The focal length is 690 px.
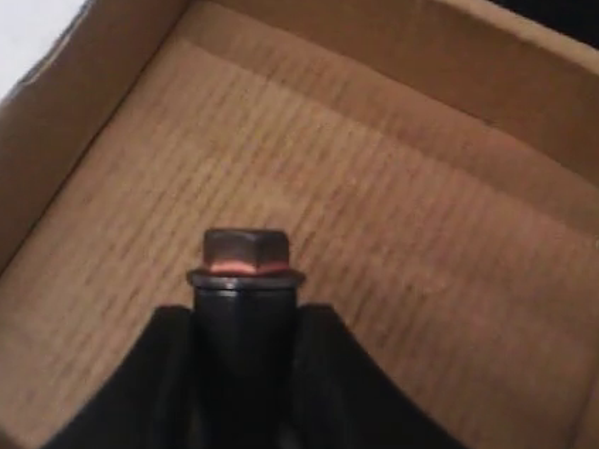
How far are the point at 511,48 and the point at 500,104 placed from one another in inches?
0.73

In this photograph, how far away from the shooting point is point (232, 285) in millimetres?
110

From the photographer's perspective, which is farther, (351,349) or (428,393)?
(428,393)

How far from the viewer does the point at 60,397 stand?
0.586 ft

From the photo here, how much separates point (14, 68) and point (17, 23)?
0.016 meters

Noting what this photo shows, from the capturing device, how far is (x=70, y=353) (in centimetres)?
18.2

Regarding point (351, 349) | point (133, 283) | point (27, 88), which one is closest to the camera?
point (351, 349)

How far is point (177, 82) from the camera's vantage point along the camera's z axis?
0.674ft

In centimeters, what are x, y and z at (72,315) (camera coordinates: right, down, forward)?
(-6.0, 2.4, 18.4)

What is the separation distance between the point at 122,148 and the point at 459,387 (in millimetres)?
113

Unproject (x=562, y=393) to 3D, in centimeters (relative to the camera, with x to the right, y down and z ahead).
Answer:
(6.6, 4.2, 18.8)

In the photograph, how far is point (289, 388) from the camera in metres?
0.113

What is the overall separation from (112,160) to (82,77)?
27 mm

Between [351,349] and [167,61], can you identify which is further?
[167,61]

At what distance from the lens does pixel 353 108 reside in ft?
0.678

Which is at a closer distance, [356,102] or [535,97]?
[535,97]

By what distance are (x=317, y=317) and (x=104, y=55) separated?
112 millimetres

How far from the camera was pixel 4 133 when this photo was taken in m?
0.166

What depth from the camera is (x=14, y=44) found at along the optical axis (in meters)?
0.204

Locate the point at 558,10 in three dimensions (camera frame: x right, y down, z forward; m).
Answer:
(0.082, -0.068, 0.224)

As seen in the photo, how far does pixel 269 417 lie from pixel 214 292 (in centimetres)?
2.1

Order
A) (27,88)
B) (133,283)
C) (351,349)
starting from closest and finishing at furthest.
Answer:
1. (351,349)
2. (27,88)
3. (133,283)

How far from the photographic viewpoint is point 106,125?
20.0 cm
